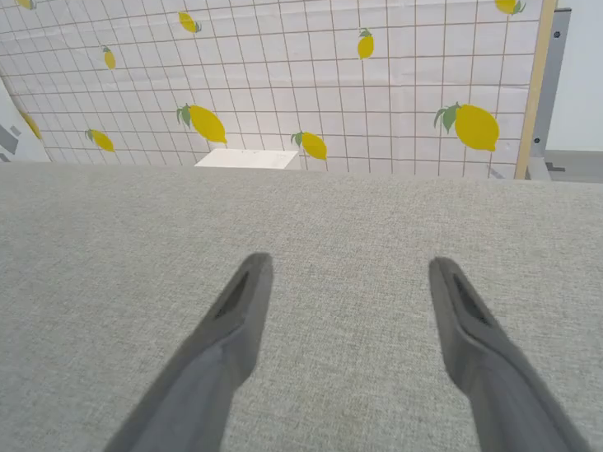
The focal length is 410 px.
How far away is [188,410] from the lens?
0.235ft

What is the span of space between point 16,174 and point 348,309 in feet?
1.360

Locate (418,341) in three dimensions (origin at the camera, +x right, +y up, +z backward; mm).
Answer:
(52, -52, -178)

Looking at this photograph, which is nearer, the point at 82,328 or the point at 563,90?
the point at 82,328

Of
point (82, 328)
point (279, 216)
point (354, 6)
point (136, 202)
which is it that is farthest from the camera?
point (354, 6)

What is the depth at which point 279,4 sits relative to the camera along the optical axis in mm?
747

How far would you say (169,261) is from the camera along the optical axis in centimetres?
25.8

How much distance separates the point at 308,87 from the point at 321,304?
0.693 meters

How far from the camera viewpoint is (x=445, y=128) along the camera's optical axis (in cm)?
76.6

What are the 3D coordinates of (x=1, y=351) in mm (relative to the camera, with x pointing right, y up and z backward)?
(-154, -64, -215)

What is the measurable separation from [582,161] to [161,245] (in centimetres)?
96.0

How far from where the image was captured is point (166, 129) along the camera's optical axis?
3.328ft

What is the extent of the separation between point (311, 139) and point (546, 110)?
508mm

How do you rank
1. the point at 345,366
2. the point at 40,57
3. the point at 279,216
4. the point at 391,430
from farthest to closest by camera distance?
1. the point at 40,57
2. the point at 279,216
3. the point at 345,366
4. the point at 391,430

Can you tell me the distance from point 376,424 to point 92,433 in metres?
0.114

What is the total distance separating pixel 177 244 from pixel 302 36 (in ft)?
2.043

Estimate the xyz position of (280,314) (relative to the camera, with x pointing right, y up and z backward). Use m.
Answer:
(-0.010, -0.045, -0.205)

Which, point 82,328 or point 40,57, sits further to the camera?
point 40,57

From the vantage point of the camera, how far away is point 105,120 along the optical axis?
3.509ft

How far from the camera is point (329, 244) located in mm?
248

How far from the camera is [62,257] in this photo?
11.05 inches

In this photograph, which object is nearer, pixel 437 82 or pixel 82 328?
pixel 82 328

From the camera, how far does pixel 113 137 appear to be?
1095 millimetres
